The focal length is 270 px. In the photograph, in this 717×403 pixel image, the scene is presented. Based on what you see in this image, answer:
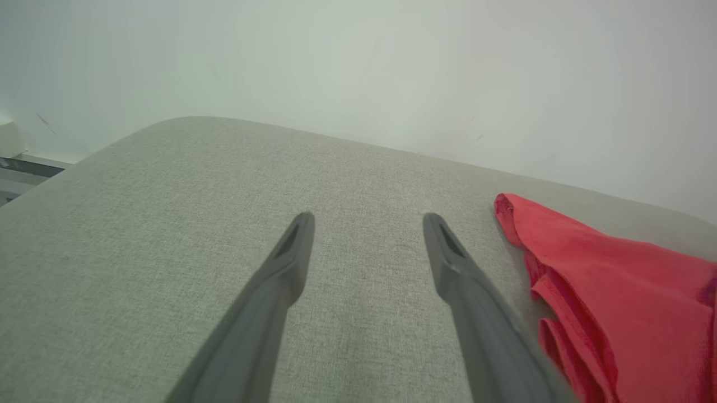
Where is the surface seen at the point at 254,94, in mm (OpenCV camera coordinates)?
(-213, -247, 561)

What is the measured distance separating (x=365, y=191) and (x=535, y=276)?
0.582ft

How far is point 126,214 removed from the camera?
0.22 m

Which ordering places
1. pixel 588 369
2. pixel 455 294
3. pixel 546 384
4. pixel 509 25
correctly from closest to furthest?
pixel 546 384 < pixel 455 294 < pixel 588 369 < pixel 509 25

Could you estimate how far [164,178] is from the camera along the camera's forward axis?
26.5cm

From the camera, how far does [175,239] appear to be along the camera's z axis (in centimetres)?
20.7

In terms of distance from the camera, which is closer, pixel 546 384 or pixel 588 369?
pixel 546 384

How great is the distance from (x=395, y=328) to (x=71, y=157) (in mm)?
933

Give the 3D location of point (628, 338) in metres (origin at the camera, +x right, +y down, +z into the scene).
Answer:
(0.197, 0.091, 0.182)

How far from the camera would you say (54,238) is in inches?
7.65

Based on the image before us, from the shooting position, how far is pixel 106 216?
0.713 feet

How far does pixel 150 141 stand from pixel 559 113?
728 millimetres

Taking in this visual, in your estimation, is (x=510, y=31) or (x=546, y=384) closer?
(x=546, y=384)

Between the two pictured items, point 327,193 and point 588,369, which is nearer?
point 588,369

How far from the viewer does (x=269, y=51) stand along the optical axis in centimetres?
51.7

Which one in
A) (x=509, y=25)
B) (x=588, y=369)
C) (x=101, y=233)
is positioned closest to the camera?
(x=588, y=369)

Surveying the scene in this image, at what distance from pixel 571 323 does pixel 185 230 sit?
0.956 ft

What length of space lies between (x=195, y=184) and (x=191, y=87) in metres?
0.42

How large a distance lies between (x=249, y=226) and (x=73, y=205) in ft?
0.51

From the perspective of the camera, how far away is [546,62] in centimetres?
50.3

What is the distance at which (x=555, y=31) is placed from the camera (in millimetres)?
473

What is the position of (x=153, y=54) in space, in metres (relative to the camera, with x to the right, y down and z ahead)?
(-0.407, -0.318, 0.526)

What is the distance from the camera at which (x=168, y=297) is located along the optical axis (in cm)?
17.3
